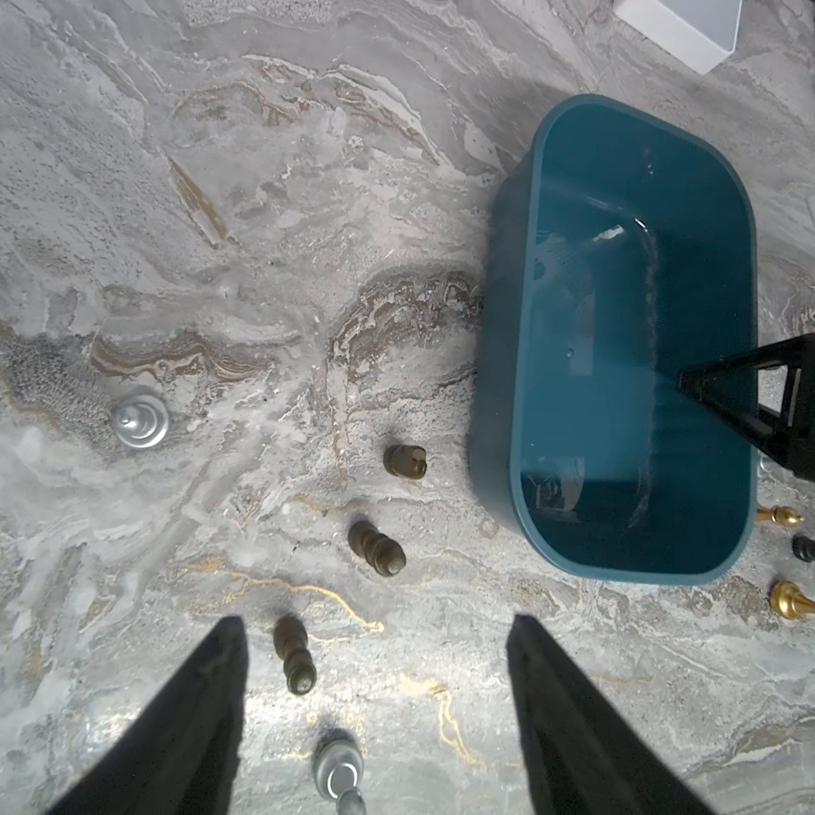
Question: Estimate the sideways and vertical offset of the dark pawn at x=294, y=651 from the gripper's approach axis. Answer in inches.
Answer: 1.6 in left and 4.3 in down

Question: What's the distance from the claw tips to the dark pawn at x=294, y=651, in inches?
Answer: 5.4 in

